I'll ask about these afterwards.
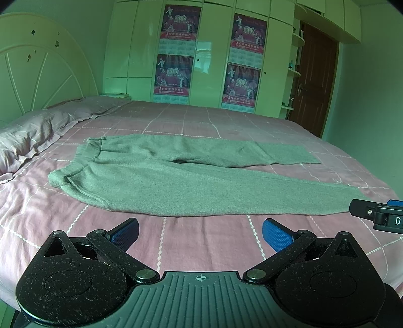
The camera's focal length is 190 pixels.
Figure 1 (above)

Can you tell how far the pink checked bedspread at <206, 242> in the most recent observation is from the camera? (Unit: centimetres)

27.1

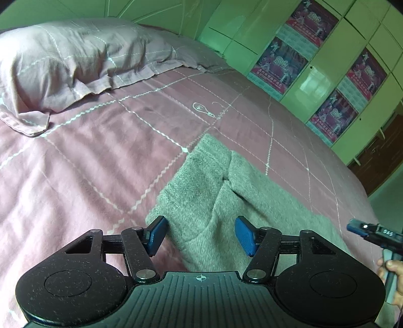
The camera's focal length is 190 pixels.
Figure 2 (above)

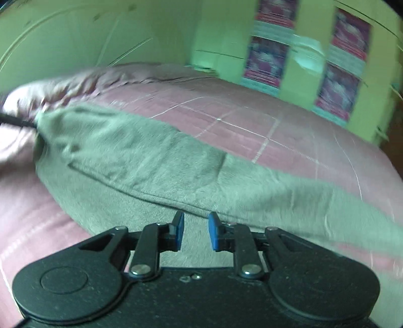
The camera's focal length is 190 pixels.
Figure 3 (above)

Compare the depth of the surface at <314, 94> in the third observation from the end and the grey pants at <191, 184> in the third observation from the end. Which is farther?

surface at <314, 94> in the third observation from the end

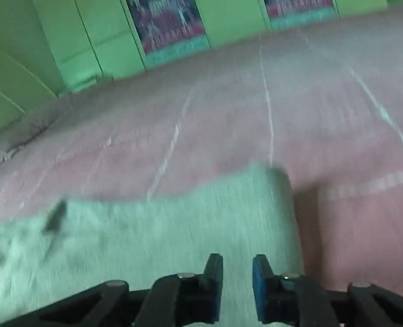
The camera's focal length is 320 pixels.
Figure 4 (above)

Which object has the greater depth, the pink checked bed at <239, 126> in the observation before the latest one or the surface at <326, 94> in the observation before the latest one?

surface at <326, 94> in the observation before the latest one

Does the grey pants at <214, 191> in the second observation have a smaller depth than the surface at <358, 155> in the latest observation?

Yes.

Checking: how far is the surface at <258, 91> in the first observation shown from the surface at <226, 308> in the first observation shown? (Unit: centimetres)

223.5

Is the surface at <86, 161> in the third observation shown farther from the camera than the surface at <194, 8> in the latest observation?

No.

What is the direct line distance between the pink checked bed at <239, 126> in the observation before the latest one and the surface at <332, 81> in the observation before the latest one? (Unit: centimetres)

148.1

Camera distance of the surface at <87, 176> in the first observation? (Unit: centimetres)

37.3

